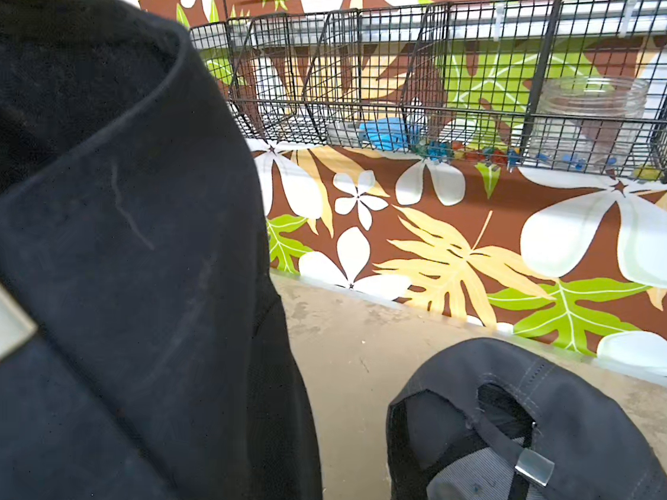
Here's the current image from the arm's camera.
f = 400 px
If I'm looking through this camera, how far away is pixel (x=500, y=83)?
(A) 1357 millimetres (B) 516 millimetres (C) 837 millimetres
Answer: B
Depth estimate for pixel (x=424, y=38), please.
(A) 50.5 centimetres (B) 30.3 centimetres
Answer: A
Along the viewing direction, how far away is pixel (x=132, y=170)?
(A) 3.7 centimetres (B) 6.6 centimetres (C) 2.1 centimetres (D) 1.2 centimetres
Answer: B
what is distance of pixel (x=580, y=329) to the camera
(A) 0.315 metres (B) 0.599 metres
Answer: B
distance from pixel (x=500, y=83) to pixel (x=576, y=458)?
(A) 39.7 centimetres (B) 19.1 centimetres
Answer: A
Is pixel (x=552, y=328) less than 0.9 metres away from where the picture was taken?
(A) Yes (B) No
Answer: A
